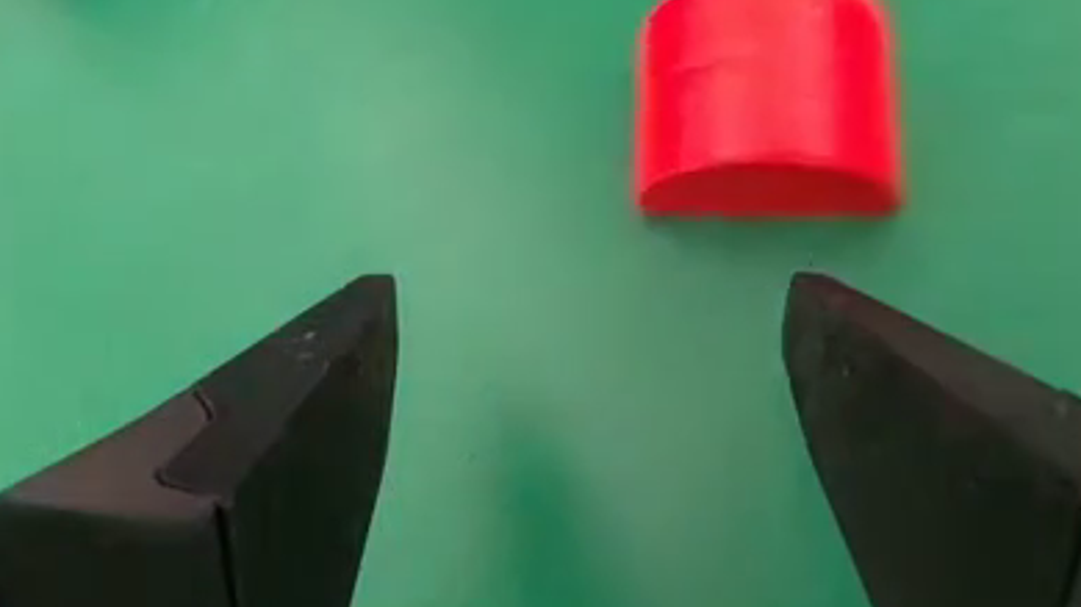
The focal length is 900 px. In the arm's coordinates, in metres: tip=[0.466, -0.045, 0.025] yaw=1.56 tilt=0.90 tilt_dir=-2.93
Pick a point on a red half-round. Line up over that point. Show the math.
Red half-round: at (769, 128)
Spot straight below the gripper: (621, 381)
Gap right in the picture: about 0.025 m
Gap up in the picture: about 0.025 m
Picture right, in the arm's axes = (cos(yaw), sin(yaw)) = (cos(1.56), sin(1.56)) = (0.011, 1.000)
Picture up, in the arm's axes = (-sin(yaw), cos(yaw)) = (-1.000, 0.011)
Move = gap right * picture right + gap up * picture up = 0.025 * (0.011, 1.000) + 0.025 * (-1.000, 0.011) = (-0.025, 0.025) m
Goal = tip + move = (0.466, -0.045) + (-0.025, 0.025) = (0.441, -0.020) m
Distance to move = sqrt((-0.025)^2 + 0.025^2) = 0.035 m
Already lined up (within 0.02 m)? 0.035 >= 0.02, so no
